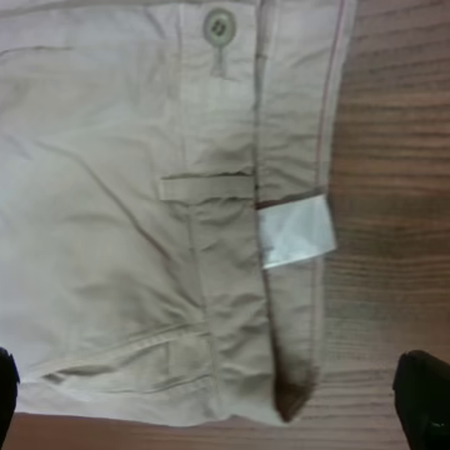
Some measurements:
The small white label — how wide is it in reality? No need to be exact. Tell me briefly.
The small white label: about 4 cm.
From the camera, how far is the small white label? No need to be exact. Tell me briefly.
I'd say 25 cm.
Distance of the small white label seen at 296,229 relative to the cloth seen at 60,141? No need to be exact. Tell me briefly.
I'd say 16 cm.
